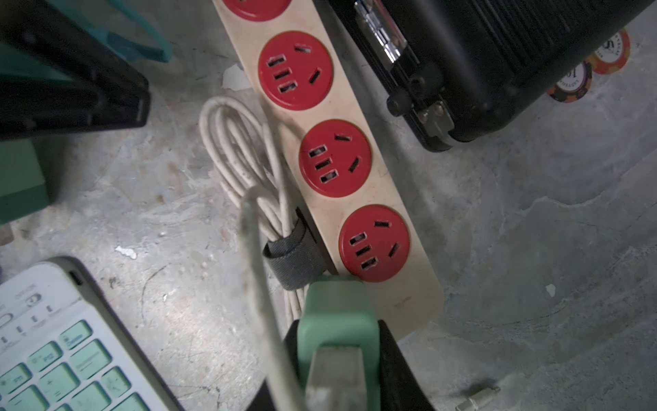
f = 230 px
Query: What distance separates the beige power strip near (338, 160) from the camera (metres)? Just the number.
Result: 0.112
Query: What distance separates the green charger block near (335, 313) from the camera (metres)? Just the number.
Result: 0.072
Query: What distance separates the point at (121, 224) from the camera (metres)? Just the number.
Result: 0.128
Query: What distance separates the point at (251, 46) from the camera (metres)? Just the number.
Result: 0.110
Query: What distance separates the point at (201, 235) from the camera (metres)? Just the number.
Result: 0.133
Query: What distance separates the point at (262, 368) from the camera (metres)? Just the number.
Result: 0.137
